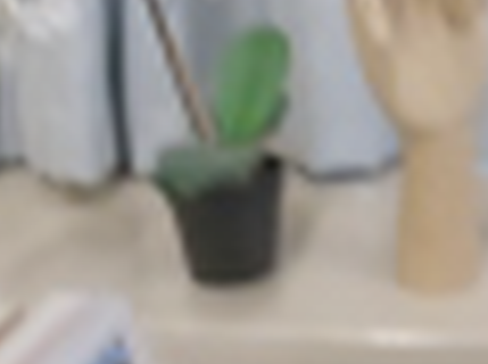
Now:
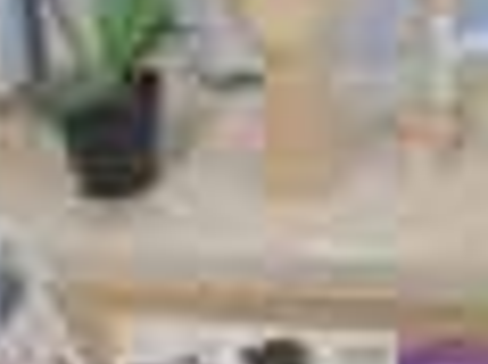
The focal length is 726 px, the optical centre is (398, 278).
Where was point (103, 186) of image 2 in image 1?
[221, 273]
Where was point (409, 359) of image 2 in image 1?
out of view
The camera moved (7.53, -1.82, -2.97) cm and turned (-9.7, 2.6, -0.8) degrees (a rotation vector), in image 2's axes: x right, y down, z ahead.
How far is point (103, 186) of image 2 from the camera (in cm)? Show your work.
In image 1: (221, 273)
Lens distortion: too large to triangulate
Depth ≈ 50.1 cm
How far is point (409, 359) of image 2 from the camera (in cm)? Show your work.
In image 1: out of view, so can't triangulate
Depth ≈ 50.8 cm
